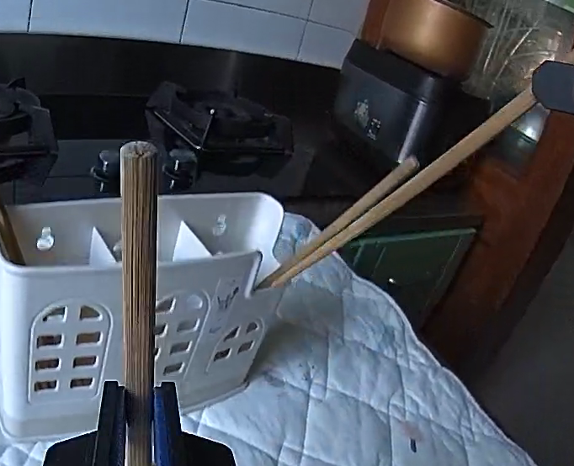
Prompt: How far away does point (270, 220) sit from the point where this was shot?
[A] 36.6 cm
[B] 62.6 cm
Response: A

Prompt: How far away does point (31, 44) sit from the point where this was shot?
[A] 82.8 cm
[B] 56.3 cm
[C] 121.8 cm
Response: A

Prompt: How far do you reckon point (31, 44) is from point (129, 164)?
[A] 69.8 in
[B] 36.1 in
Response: B

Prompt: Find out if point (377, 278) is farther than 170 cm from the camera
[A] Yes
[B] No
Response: B

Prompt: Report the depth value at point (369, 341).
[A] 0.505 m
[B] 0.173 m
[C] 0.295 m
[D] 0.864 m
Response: A

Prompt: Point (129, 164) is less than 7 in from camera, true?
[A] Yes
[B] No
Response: A

